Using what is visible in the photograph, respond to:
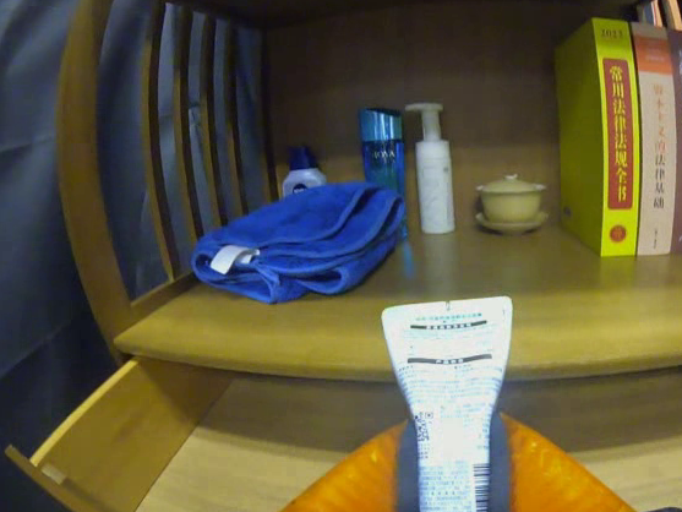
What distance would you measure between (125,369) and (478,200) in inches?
18.41

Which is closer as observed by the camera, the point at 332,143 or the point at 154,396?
the point at 154,396

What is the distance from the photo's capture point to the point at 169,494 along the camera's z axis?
0.27m

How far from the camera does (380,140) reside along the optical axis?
1.554 feet

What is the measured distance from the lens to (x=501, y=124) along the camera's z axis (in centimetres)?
46.9

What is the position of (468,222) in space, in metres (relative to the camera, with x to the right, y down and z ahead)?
(0.169, -0.053, 0.518)

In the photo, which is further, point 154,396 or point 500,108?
point 500,108

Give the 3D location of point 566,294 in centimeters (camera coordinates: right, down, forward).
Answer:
(17.2, 3.4, 27.3)

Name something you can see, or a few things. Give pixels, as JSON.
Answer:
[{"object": "white tube", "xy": [448, 398]}]

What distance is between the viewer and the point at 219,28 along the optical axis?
1.513ft

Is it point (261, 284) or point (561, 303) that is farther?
point (261, 284)

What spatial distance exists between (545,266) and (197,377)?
1.179 ft

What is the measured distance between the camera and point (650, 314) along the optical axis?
215mm

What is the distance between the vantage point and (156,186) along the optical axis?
34.3 cm

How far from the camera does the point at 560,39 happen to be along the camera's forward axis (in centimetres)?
40.4

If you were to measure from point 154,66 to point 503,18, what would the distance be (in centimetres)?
43.7

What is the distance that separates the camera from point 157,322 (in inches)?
12.76

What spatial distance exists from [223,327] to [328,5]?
482 mm
